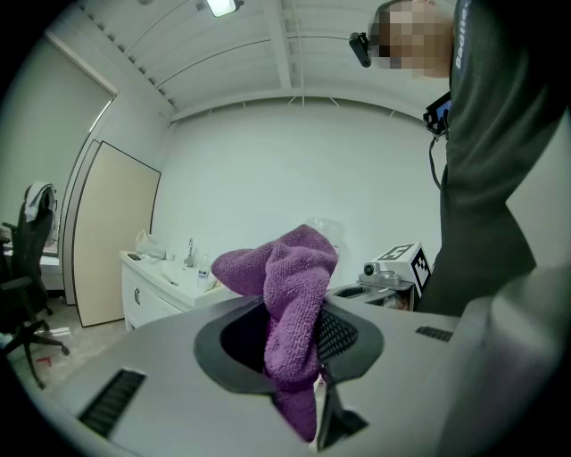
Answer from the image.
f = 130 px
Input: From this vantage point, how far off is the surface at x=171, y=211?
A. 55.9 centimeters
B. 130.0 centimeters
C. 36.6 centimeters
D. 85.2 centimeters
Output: B
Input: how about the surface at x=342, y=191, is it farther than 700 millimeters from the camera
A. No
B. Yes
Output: B
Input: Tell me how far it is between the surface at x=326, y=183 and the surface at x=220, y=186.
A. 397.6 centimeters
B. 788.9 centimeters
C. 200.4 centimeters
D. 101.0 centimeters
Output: D
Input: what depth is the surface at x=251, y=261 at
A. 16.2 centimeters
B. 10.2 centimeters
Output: B
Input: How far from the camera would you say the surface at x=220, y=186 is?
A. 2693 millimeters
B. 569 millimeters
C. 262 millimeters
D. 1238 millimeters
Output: D
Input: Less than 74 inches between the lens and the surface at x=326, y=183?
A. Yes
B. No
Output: A
